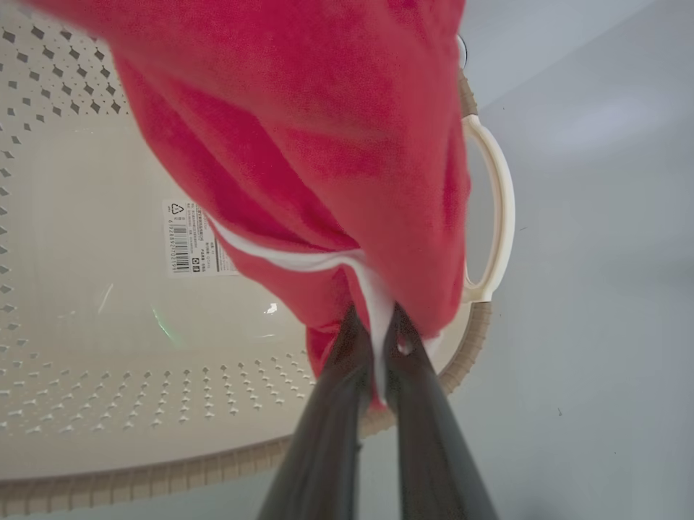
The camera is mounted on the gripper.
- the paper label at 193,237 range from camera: 29cm.
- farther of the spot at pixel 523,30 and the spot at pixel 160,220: The spot at pixel 160,220.
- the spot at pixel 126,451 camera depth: 19cm.
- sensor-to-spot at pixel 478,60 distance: 22cm.
